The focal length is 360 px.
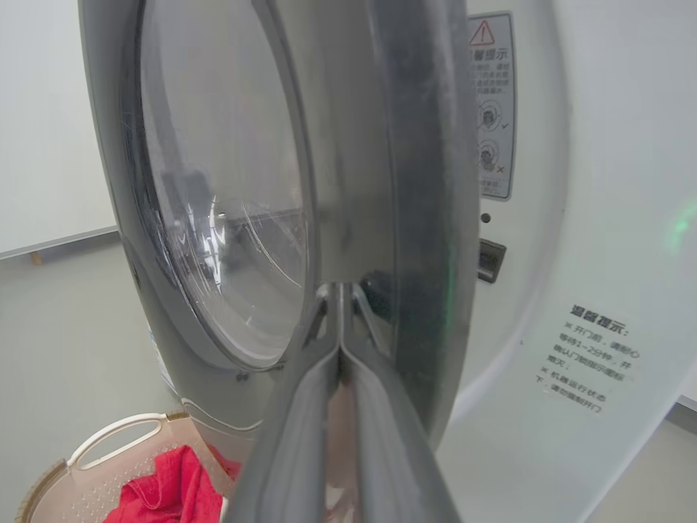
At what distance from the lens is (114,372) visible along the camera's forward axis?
689mm

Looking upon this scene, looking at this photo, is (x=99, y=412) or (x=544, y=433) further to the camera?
(x=99, y=412)

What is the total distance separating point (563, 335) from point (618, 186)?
0.220 ft

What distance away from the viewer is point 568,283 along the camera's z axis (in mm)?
161

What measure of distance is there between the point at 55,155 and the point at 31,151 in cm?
5.7

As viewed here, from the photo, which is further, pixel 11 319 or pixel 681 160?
pixel 11 319

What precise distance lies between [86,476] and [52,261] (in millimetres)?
1058

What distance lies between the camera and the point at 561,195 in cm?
15.6

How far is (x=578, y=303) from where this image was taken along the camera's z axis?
0.160 m

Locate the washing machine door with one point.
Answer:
(349, 145)

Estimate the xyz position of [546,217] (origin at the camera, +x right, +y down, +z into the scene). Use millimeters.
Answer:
(86, -19, 162)

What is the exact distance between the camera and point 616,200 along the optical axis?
0.144 meters

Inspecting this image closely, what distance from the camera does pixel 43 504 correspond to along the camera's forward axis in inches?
13.00

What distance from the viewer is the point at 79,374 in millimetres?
672

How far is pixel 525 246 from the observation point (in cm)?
17.1

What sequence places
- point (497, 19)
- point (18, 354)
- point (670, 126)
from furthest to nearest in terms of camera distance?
point (18, 354)
point (497, 19)
point (670, 126)

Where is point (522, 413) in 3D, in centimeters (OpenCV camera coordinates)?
(9.1, 8.0, 18.6)

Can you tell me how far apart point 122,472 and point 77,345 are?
0.492 meters
